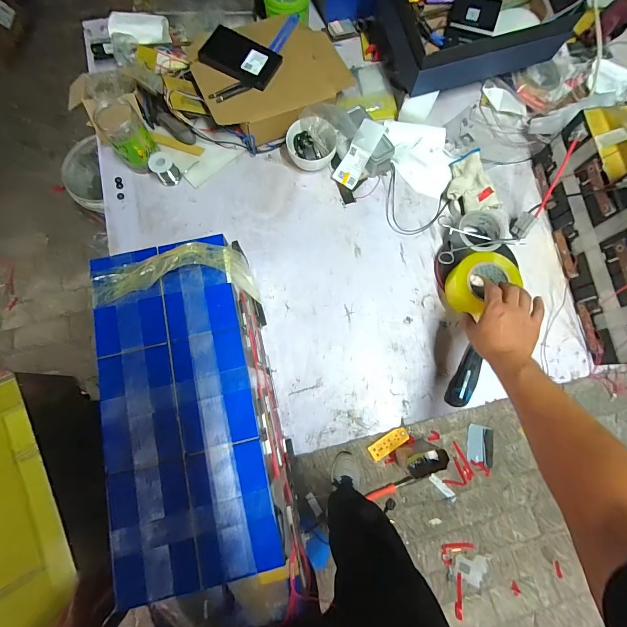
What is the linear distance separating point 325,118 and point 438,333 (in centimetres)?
52.6

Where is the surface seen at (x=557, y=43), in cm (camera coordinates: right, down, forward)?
(55.1, -60.9, 72.3)

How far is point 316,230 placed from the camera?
734mm

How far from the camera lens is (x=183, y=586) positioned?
0.374 metres

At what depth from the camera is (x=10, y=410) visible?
40.45 inches

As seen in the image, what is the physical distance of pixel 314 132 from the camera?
724mm

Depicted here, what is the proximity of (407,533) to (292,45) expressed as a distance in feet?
5.257

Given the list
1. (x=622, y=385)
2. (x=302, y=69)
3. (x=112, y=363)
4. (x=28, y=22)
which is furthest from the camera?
(x=28, y=22)

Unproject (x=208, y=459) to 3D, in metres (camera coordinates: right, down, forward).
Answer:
(-0.134, 0.185, 0.407)

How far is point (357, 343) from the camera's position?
675 mm

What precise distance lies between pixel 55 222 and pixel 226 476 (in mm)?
1680

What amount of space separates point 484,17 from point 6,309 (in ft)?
6.586

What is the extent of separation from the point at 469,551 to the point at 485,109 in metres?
1.489

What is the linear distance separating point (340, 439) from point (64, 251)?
1.627 m

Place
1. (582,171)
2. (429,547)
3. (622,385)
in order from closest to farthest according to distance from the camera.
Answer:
(582,171) < (429,547) < (622,385)

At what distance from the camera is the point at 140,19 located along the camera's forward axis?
768mm

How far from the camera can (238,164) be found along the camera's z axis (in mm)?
773

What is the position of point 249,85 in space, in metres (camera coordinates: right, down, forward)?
(-0.144, -0.512, 0.720)

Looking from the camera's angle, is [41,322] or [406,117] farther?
[41,322]

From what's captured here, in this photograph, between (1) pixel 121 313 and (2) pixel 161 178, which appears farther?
(2) pixel 161 178

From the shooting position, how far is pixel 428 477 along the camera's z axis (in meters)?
1.275

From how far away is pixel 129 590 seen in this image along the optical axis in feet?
1.235

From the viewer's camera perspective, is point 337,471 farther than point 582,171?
Yes
